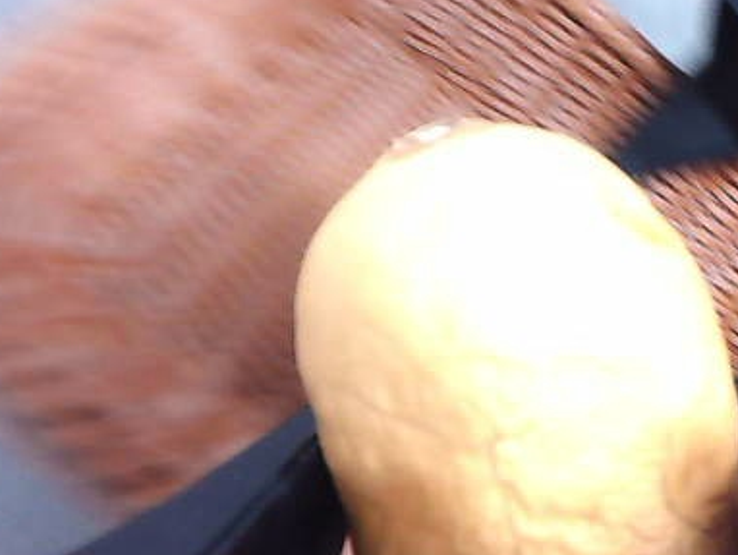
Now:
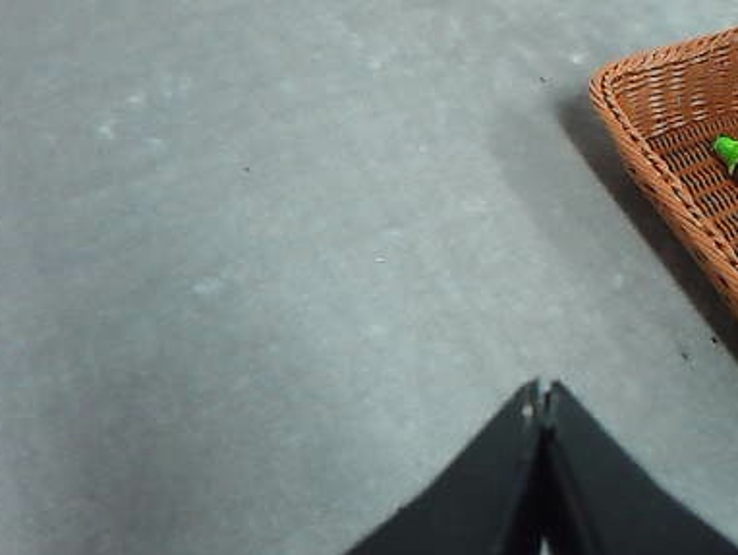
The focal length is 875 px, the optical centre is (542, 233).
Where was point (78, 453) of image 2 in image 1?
out of view
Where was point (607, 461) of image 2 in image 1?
on the gripper
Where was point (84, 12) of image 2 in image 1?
out of view
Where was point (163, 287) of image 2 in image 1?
out of view
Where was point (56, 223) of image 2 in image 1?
out of view
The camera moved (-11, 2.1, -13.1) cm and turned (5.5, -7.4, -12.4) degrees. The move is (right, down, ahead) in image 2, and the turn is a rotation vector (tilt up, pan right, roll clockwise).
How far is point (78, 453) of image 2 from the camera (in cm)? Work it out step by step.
Same point in image 1: out of view, so can't triangulate
Depth by eye: about 42.5 cm
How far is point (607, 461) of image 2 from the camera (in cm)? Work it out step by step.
Same point in image 1: it moves with the camera, so can't triangulate
Depth by eye: about 10.2 cm
